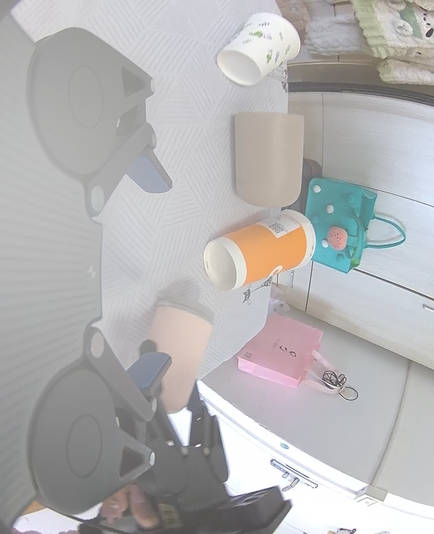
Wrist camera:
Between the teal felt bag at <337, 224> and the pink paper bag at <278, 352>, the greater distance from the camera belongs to the pink paper bag.
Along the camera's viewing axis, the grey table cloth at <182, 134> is 207mm out.
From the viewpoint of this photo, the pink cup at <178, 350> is 220mm away.
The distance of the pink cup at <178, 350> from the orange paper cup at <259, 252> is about 135mm.
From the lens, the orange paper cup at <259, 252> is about 272mm away.
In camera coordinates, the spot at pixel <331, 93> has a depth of 683mm.
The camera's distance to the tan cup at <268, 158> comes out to 229mm.
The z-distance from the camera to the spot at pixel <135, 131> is 78mm.
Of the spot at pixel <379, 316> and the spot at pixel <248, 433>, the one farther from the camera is the spot at pixel <379, 316>.
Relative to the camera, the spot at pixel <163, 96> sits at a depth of 176mm.
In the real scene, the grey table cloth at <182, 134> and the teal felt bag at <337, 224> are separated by 646mm, point to point.
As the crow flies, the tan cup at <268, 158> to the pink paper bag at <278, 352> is 836mm.
